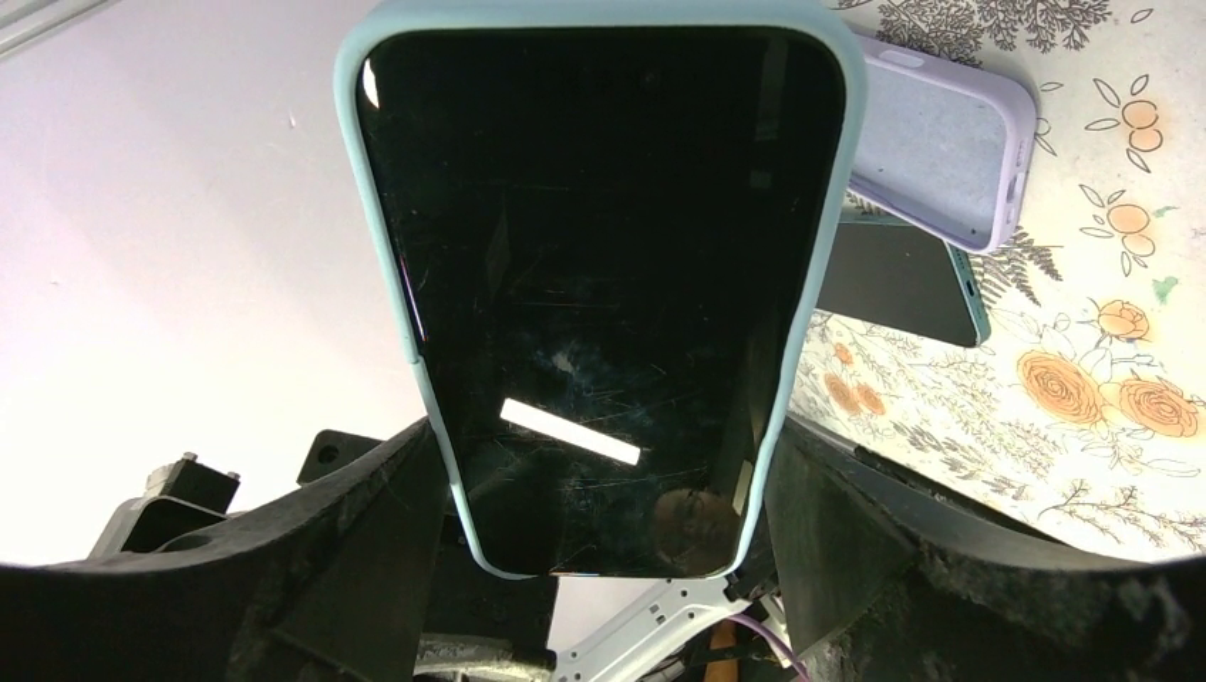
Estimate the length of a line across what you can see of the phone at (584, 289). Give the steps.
Physical size ≈ 6.9 cm
Edge pixels: (391, 289), (817, 289)
Apparent size = 817 - 391 = 426 px
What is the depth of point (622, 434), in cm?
12.3
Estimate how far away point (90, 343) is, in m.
0.675
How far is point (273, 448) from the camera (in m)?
0.740
